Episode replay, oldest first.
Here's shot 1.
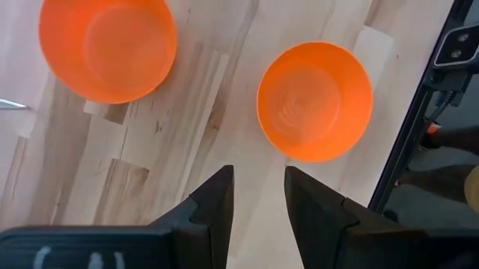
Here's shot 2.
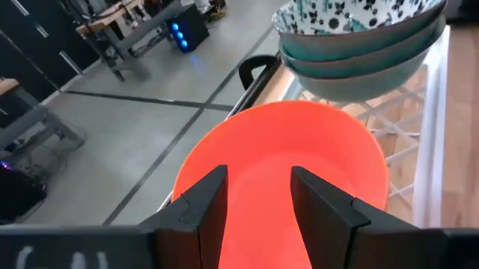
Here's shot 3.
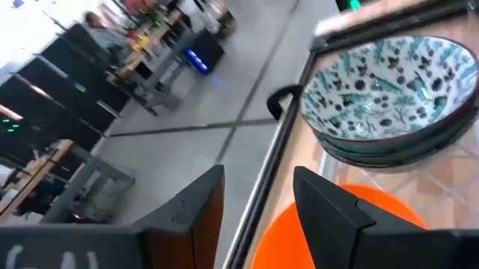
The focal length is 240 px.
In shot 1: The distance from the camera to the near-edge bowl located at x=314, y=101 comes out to 28.8cm.
